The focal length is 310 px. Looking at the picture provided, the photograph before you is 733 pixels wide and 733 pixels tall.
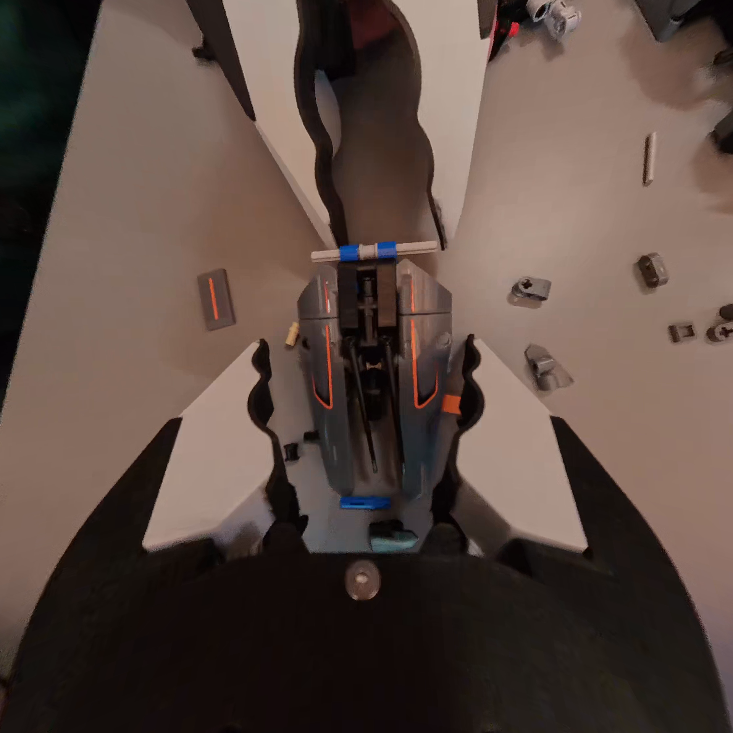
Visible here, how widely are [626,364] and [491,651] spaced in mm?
148

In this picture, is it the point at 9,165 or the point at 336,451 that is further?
the point at 9,165

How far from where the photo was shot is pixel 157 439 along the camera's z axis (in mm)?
79

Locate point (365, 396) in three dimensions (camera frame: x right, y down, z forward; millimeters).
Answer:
(-1, 13, 139)

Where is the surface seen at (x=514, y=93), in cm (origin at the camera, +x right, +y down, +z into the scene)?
(7.6, -14.1, 15.9)

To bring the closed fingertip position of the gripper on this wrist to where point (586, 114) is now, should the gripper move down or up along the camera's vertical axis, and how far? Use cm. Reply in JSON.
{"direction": "up", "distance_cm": 11.1}

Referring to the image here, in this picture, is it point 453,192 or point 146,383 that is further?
point 146,383

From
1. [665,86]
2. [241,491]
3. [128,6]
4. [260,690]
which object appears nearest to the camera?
[260,690]

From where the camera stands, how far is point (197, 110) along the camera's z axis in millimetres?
185

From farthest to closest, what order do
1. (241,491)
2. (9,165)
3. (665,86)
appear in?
1. (9,165)
2. (665,86)
3. (241,491)

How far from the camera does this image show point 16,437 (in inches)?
7.12

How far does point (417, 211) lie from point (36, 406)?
0.246 meters

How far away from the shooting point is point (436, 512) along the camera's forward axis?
0.146 meters

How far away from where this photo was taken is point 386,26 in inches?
5.87

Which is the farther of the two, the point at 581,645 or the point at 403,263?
the point at 403,263

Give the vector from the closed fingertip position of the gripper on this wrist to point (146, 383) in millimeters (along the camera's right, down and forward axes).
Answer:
(-124, 24, 21)

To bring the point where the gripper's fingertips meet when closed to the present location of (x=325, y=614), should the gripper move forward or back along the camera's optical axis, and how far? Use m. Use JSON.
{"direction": "back", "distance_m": 0.107}

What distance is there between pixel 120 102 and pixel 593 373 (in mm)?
313

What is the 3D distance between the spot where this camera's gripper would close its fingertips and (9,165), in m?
0.227

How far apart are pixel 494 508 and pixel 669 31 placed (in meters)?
0.237

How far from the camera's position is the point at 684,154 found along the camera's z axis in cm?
14.5

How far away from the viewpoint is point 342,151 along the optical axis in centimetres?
17.0

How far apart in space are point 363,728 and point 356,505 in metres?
0.112

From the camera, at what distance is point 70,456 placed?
0.175 meters

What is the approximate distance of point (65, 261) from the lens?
18.8 centimetres

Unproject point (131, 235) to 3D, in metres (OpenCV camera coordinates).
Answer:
(-0.140, -0.078, 0.183)

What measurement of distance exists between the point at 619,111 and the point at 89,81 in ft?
1.021
